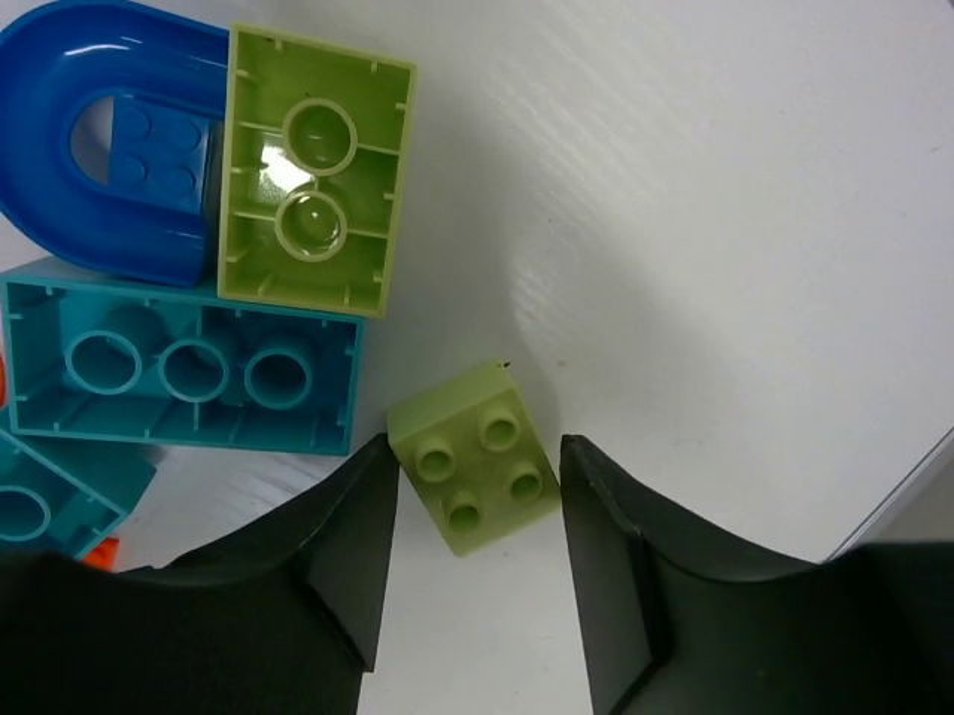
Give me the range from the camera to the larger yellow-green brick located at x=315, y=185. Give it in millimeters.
106 millimeters
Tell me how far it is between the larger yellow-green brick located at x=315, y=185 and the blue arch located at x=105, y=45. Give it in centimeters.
4.2 centimeters
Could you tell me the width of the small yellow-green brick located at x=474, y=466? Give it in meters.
0.031 meters
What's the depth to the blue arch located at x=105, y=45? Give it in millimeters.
100 millimeters
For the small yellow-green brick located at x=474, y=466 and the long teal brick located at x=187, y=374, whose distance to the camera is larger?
the small yellow-green brick
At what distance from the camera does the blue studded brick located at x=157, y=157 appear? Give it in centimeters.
10.2 centimeters
